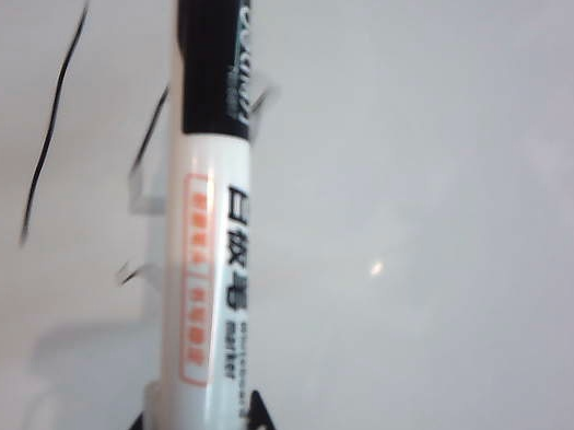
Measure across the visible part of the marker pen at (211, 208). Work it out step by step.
Real size ≈ 1.5 cm
Opposite edges: (167, 208), (247, 209)
Apparent size = √((247 - 167)² + (209 - 208)²) = 80 px
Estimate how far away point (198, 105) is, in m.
0.088
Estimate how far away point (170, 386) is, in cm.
8.5
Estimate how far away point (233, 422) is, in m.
0.084
